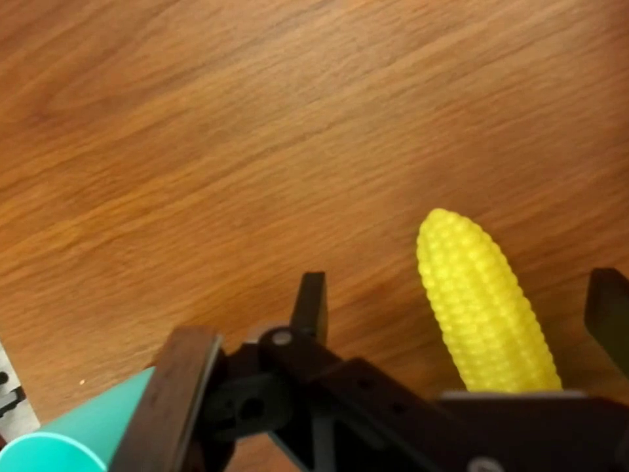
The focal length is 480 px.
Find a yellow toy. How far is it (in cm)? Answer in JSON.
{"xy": [488, 314], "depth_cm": 15.9}
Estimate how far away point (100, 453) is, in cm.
15.5
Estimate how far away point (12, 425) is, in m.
1.128
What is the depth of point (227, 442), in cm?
11.2
